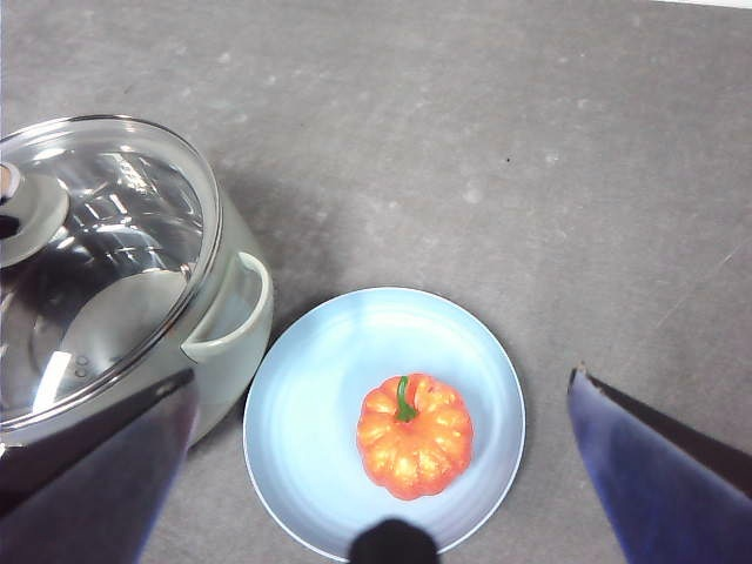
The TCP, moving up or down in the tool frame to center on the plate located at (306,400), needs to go 0.162 m down.
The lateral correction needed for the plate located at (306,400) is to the left.
